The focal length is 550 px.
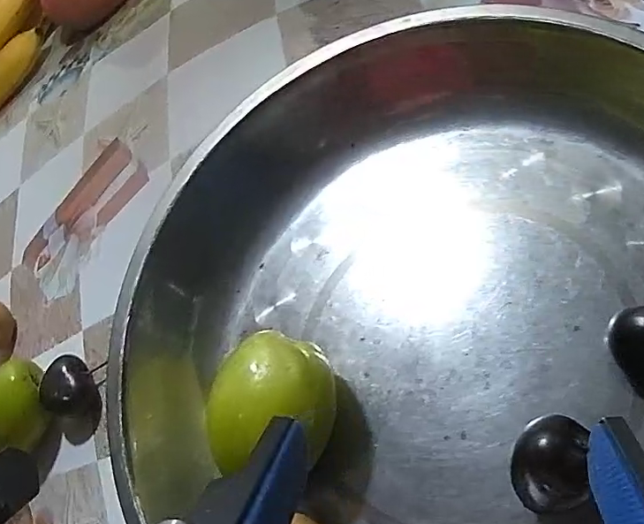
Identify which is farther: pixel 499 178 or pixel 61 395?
pixel 61 395

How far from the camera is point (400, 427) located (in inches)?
6.46

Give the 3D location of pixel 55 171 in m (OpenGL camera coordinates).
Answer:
(-0.167, 0.055, -0.302)

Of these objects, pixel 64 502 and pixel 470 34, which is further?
pixel 64 502

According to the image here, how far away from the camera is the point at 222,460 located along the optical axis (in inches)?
6.07

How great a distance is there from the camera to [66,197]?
287mm

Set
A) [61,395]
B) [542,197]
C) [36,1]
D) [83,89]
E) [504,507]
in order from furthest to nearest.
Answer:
1. [36,1]
2. [83,89]
3. [61,395]
4. [542,197]
5. [504,507]

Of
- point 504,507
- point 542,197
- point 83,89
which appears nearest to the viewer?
point 504,507

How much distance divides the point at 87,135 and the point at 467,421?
0.266m

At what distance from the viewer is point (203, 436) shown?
186 millimetres

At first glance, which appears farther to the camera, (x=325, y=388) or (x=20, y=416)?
(x=20, y=416)

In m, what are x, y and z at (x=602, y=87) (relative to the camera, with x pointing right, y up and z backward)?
(0.090, 0.060, -0.155)

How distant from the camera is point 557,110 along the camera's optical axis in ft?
0.558

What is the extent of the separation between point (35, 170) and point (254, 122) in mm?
201

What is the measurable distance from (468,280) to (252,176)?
90 mm

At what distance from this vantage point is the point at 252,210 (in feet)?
0.676

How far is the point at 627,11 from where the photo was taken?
18.0 centimetres

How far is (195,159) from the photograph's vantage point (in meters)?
0.198

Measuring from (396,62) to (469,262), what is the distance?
77 mm

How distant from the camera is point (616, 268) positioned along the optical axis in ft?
0.495

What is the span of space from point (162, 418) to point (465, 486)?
0.106 meters

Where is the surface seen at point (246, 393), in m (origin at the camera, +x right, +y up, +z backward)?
(-0.022, -0.037, -0.151)
